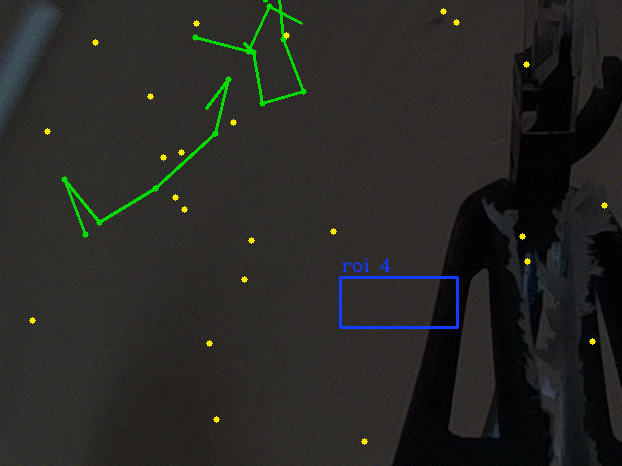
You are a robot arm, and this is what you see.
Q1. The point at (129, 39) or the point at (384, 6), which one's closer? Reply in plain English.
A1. The point at (384, 6) is closer.

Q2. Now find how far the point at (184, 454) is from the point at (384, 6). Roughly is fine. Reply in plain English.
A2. About 240 millimeters apart.

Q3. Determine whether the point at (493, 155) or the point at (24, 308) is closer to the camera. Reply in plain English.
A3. It's the point at (493, 155).

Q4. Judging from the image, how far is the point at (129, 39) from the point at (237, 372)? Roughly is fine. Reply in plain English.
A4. About 190 millimeters apart.

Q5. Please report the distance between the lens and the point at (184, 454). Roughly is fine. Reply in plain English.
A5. 388 millimeters or so.

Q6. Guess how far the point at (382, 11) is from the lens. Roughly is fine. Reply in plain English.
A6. It's about 374 millimeters away.

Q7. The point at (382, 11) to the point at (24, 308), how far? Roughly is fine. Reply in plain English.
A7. Somewhere around 246 millimeters.

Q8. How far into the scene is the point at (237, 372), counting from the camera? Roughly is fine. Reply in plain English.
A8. Depth: 382 millimeters.

